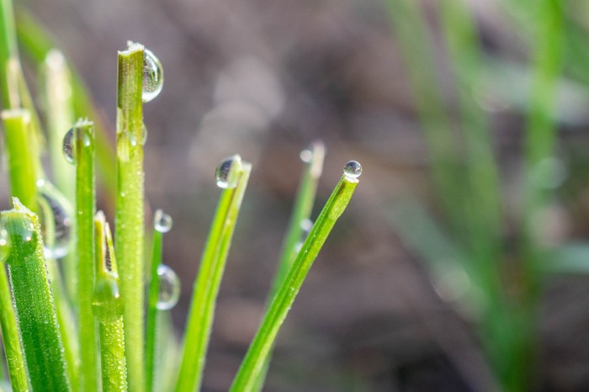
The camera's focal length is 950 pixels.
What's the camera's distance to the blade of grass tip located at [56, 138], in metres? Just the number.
0.070
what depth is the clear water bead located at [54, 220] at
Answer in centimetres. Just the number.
6.1
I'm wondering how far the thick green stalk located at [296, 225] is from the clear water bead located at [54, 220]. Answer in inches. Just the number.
0.6
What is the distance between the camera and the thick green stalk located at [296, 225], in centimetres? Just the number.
6.4
